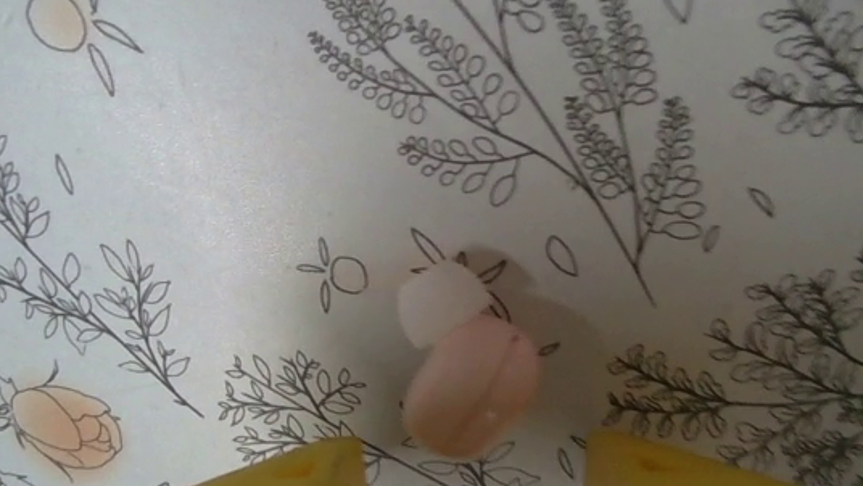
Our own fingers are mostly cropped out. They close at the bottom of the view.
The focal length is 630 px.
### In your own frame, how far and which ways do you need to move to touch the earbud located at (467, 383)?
Left: 0.1 in, up: 0.6 in, back: 0.0 in.

